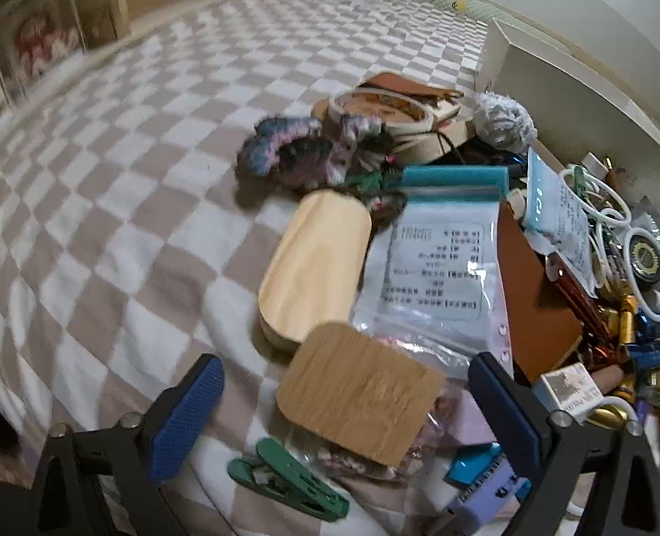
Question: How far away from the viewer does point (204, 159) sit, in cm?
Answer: Around 18.8cm.

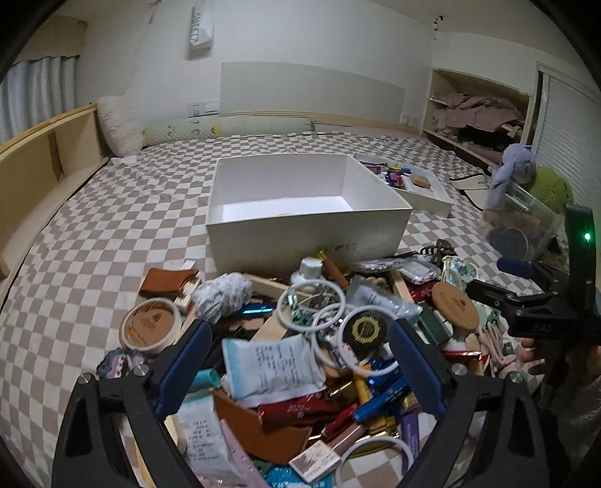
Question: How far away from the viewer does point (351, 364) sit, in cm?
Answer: Around 21.4cm.

